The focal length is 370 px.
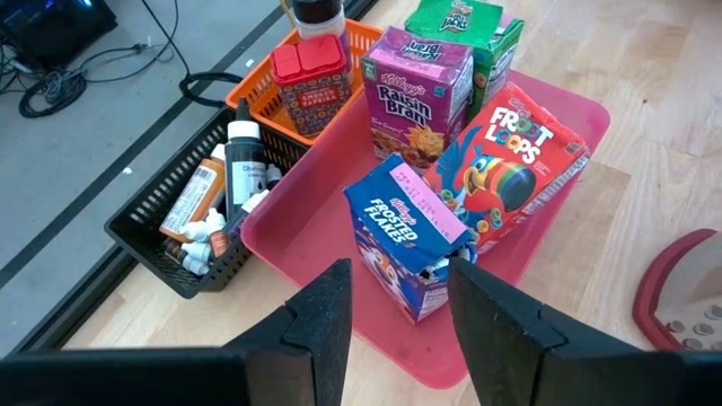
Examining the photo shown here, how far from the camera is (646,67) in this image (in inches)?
15.06

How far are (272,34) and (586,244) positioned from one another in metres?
1.805

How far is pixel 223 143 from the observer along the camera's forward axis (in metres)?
0.355

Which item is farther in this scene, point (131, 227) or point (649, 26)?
point (649, 26)

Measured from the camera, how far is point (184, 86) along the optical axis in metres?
1.405

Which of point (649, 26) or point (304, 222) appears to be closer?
point (304, 222)

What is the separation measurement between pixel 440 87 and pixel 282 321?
0.216m

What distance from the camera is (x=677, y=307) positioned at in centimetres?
24.6

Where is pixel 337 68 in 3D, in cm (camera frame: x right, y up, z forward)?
(-2.3, 12.1, 31.9)

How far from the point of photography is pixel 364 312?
0.979ft

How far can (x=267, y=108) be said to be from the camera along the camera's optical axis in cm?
38.9

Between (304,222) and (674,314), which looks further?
(304,222)

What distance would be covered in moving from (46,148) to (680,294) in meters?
2.111

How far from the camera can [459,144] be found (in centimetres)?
27.6

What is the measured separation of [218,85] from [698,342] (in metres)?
1.701

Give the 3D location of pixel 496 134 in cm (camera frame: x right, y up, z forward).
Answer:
(9.6, 5.2, 26.2)

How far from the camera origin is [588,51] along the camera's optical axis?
0.402m

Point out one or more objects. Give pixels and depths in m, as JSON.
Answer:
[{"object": "pink tray", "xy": [305, 230], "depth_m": 0.335}]
